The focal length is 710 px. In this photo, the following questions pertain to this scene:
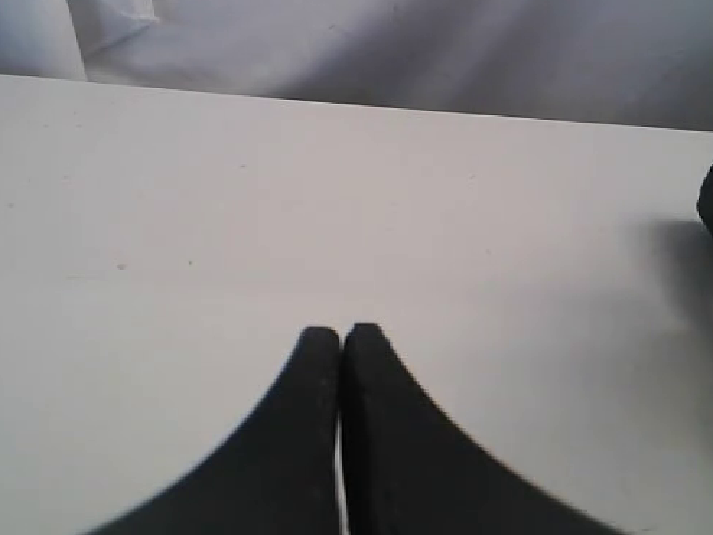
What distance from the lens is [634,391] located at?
15.64 inches

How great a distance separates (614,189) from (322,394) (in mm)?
539

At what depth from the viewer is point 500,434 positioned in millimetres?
366

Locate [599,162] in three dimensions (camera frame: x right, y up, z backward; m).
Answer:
(0.210, 0.092, -0.618)

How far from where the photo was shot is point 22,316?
41.2 centimetres

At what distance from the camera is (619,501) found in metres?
0.340

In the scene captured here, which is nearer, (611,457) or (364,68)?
(611,457)

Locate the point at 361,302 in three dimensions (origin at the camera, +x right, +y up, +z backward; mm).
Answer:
(3, -21, -442)

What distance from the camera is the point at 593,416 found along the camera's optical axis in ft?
1.249

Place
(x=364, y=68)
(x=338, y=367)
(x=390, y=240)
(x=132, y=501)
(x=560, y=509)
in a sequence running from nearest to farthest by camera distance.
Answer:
(x=560, y=509) → (x=338, y=367) → (x=132, y=501) → (x=390, y=240) → (x=364, y=68)

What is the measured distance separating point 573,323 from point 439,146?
0.240m

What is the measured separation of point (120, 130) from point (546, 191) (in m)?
0.367

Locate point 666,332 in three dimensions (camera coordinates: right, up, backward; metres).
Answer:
(0.185, -0.038, -0.439)

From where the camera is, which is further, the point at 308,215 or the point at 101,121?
the point at 101,121

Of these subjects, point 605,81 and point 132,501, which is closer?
point 132,501

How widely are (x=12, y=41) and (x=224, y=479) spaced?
859 mm

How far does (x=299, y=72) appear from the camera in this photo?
858 mm

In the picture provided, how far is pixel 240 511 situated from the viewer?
6.4cm

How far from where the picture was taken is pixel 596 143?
0.650 metres

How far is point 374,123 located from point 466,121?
0.294ft

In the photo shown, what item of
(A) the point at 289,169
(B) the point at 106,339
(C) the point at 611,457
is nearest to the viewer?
(C) the point at 611,457

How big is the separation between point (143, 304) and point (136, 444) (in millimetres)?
104

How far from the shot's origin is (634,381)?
0.404m
